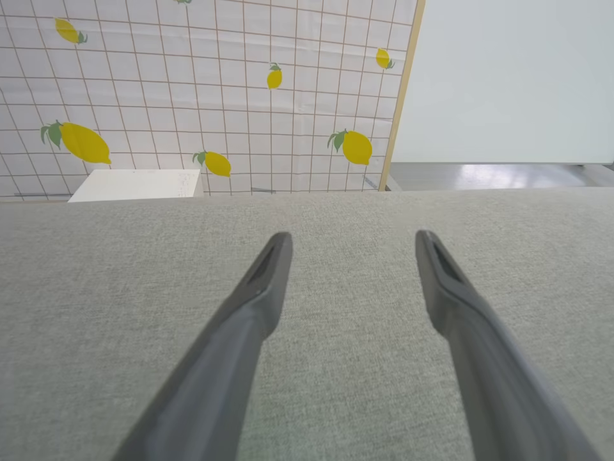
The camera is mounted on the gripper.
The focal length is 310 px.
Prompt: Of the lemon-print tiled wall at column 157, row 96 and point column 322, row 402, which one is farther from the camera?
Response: The lemon-print tiled wall at column 157, row 96

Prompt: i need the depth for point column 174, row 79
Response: 63.2 cm

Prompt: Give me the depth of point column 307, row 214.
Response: 24.8 cm

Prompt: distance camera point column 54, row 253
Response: 19.6 cm

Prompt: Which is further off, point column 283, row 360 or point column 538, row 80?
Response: Point column 538, row 80

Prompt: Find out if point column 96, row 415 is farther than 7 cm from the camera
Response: Yep

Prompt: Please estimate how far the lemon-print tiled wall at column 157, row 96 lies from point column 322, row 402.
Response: 69.4 cm

